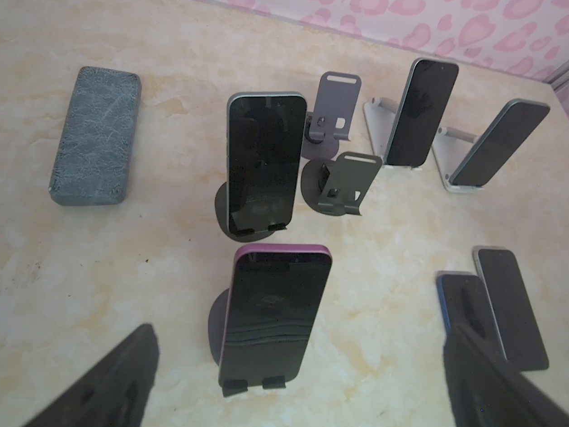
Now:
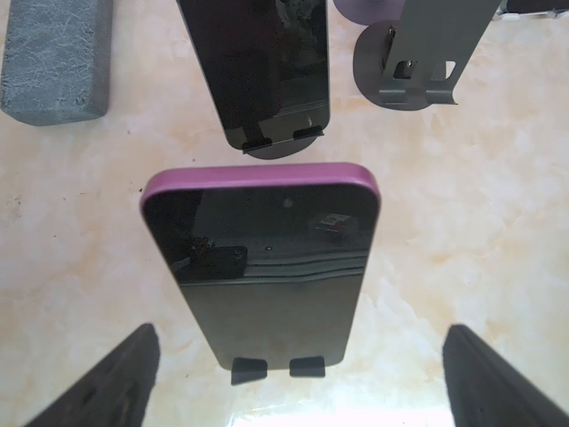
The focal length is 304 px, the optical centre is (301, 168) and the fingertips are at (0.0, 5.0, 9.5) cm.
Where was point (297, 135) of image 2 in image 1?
[270, 227]
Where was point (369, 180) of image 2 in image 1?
[329, 254]
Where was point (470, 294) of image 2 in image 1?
[371, 338]
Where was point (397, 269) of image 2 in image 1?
[327, 321]
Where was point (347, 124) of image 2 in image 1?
[296, 221]
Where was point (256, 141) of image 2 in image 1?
[245, 230]
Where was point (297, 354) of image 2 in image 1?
[268, 375]
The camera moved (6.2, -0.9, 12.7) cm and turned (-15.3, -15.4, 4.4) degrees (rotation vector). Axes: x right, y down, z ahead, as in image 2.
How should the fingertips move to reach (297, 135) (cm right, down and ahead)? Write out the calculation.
Match in image 1: (270, 227)
Lens distortion: small
With the camera's turn undone = (270, 227) rotated by (15.3, 15.4, -4.4) degrees = (354, 144)
Parallax in x = 354 - 297 = 57 px
Pixels from centre = 354 - 301 = 53 px
Depth = (focal length · move right - pixels from centre · move ahead) / parallax = (304 · 6.2 - 53 · 12.7) / 57 = (1884.8 - 673.1) / 57 = 1211.7 / 57 = 21.3 cm
Right of the camera = (x - centre x) · depth / focal length = (297 - 301) · 21.3 / 304 = -0.3 cm
Down from the camera = (y - centre y) · depth / focal length = (135 - 168) · 21.3 / 304 = -2.3 cm
From the fingertips = (right, down, depth) - fingertips = (-0.3, -2.3, 21.3) - (0.0, 5.0, 9.5) = (-0.3, -7.3, 11.8) cm
If I closed now, would that point be between the fingertips? no
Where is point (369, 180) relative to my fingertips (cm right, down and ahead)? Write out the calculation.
Match in image 1: (329, 254)
Lens distortion: small
With the camera's turn undone = (329, 254) rotated by (15.3, 15.4, -4.4) degrees = (417, 167)
Parallax in x = 417 - 369 = 48 px
Pixels from centre = 417 - 301 = 116 px
Depth = (focal length · move right - pixels from centre · move ahead) / parallax = (304 · 6.2 - 116 · 12.7) / 48 = (1884.8 - 1473.2) / 48 = 411.6 / 48 = 8.6 cm
Right of the camera = (x - centre x) · depth / focal length = (369 - 301) · 8.6 / 304 = 1.9 cm
Down from the camera = (y - centre y) · depth / focal length = (180 - 168) · 8.6 / 304 = 0.3 cm
From the fingertips = (right, down, depth) - fingertips = (1.9, 0.3, 8.6) - (0.0, 5.0, 9.5) = (1.9, -4.7, -0.9) cm
If I closed now, would that point be between the fingertips? no
